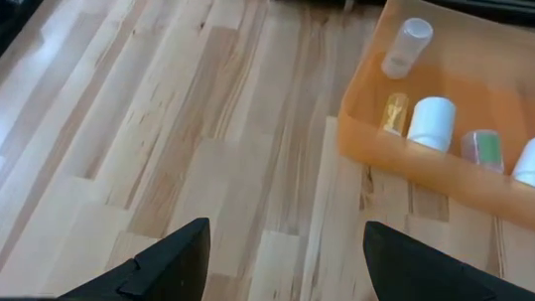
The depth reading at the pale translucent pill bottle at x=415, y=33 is 32.9 cm.
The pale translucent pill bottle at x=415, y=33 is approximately 3.0 cm in width.
